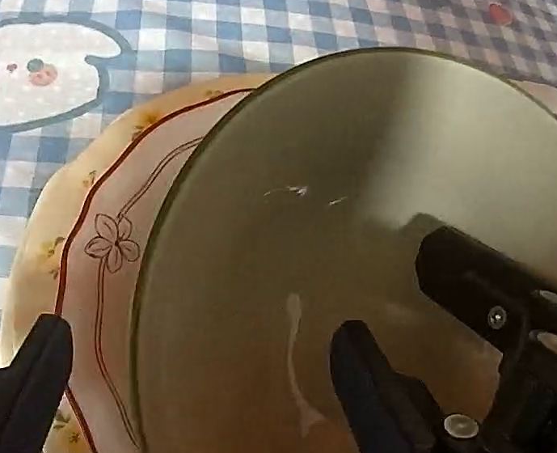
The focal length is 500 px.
> Estimate the distance from the camera to the cream plate at x=27, y=277. (Unit: millimeters)
154
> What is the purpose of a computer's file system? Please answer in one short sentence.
A file system organises how data is stored and retrieved on a storage device.
> Depth ordering question: the surface at x=369, y=348 in front of the surface at x=124, y=297 relative to the camera?
Yes.
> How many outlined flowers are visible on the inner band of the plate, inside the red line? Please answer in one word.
One
> How much distance separates the camera from the surface at x=72, y=310, in millimeters?
147
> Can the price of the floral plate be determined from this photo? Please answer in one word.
No
> Which one is farther, camera-wise: the surface at x=22, y=134 or the surface at x=105, y=444?
surface at x=22, y=134
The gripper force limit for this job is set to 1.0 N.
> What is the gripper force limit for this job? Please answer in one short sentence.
The gripper force limit is 1.0 N.
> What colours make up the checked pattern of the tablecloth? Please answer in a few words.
Blue and white
